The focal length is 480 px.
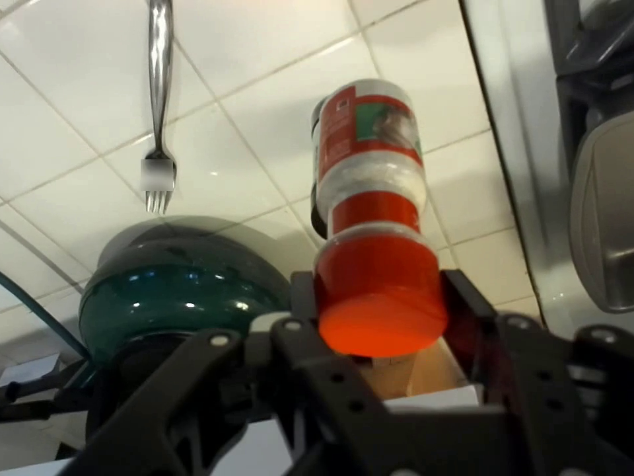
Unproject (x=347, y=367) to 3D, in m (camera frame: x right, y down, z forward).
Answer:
(0.006, 0.027, 0.100)

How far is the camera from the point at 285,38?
0.314 metres

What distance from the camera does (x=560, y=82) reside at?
34.2cm

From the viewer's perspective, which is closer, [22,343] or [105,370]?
[105,370]

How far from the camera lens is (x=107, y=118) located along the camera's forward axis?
354 mm

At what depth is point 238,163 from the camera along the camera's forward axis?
384 mm

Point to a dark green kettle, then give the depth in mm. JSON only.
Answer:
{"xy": [176, 284], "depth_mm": 391}

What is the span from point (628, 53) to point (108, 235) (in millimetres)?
427

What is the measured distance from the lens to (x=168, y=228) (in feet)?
1.426

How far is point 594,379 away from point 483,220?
1.062 ft

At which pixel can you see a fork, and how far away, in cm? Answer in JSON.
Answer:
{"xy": [160, 112], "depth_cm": 34.1}

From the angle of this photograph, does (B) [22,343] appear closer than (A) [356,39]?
No

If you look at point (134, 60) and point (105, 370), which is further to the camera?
point (105, 370)

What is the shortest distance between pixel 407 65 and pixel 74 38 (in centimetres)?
22.0

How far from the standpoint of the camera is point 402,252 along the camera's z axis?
0.510 ft

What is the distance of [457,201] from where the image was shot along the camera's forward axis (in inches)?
16.24

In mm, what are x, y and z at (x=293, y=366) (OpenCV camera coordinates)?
(-5, 27, 103)

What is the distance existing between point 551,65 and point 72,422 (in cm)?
79.0

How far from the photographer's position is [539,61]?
333 mm

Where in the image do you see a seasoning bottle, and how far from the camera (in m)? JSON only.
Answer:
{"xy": [371, 126], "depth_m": 0.195}
